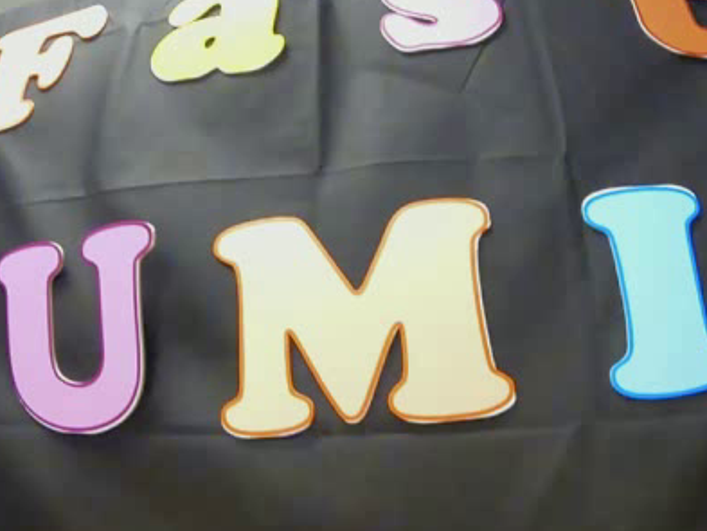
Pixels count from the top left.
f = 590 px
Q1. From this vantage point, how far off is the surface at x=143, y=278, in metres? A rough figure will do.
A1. 0.76 metres.

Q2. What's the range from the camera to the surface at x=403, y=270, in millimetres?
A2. 712 millimetres.

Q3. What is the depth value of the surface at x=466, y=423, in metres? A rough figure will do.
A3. 0.63 metres.

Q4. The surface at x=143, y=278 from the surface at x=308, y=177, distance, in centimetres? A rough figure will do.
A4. 28 centimetres.

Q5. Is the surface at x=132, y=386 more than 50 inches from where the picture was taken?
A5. No.

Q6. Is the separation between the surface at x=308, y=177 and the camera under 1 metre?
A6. Yes.

